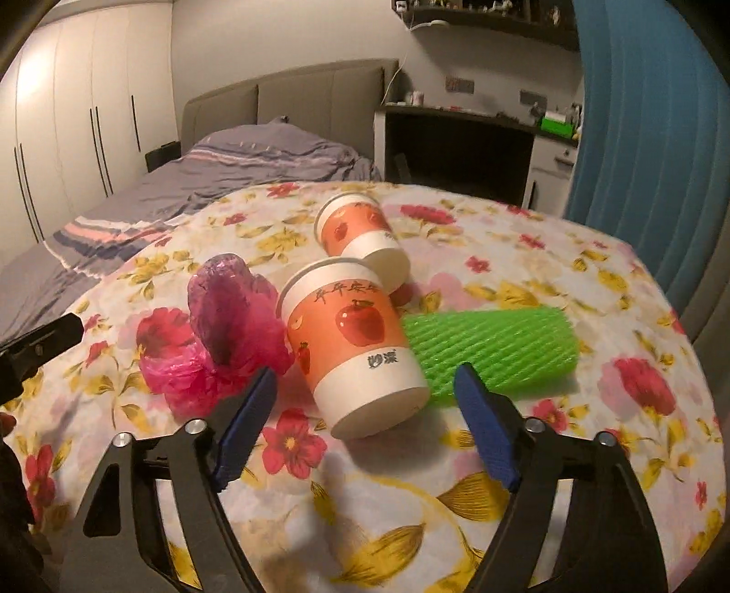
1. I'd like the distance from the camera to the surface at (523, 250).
Roughly 0.309 m
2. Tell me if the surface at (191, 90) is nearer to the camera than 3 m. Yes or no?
Yes
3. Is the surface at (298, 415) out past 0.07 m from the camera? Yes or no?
Yes
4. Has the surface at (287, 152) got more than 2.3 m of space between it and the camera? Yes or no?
No
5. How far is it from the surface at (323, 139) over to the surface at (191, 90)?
Roughly 1.727 m
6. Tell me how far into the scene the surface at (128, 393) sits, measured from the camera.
Roughly 0.150 m
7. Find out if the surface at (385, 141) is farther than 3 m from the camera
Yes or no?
No
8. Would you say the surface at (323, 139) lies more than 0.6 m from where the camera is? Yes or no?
Yes
